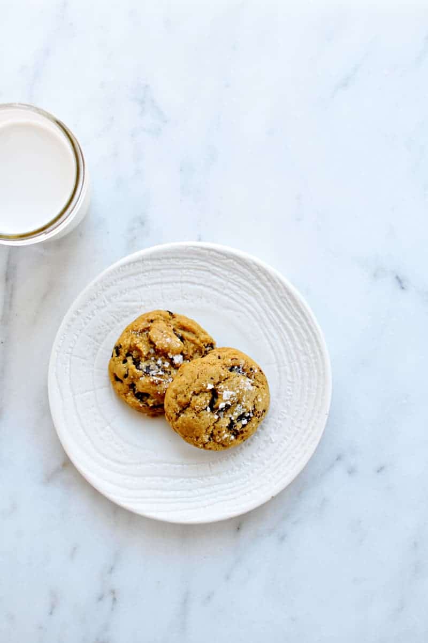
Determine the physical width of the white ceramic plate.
18.4cm.
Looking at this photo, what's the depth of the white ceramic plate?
68.2cm.
